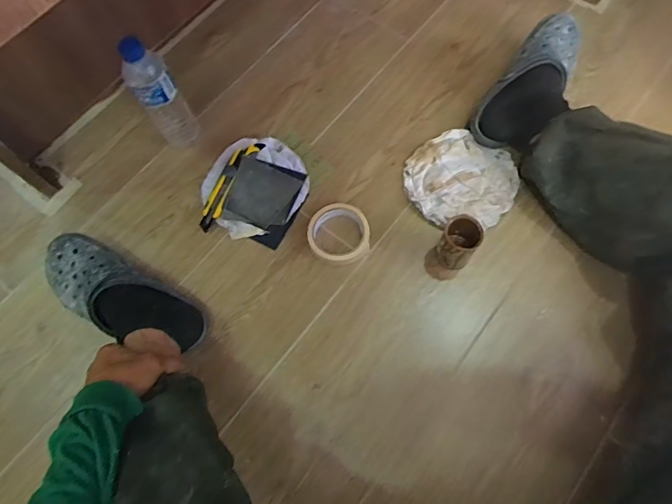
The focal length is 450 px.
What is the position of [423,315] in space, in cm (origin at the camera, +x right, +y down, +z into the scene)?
(12.8, 9.3, 65.8)

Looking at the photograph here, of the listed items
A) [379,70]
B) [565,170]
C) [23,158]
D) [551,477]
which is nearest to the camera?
[551,477]

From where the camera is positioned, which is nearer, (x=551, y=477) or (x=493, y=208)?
(x=551, y=477)

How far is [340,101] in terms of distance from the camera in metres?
0.825

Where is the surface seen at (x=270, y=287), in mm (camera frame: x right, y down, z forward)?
(-100, 54, 683)

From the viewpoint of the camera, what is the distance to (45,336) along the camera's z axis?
66.3 centimetres

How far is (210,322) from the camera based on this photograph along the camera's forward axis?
2.132ft

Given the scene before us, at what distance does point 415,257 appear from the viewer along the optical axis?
700mm

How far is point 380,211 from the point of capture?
72.8 centimetres

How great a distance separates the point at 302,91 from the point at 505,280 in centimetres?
49.2

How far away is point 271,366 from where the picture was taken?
2.129ft

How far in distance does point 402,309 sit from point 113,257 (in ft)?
1.408

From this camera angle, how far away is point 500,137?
70.6 centimetres

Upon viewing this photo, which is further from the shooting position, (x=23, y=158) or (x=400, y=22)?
(x=400, y=22)

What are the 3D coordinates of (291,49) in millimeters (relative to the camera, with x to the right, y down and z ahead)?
(-84, -382, 850)

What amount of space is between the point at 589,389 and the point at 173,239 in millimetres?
661

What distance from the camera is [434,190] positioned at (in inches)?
28.50

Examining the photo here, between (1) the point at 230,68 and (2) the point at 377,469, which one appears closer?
(2) the point at 377,469

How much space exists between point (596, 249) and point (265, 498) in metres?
0.565

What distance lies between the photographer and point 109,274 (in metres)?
0.620

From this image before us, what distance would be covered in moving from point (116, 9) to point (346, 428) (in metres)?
0.831

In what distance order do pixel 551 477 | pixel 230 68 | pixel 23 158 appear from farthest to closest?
pixel 230 68 > pixel 23 158 > pixel 551 477

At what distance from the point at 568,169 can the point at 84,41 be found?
0.846m
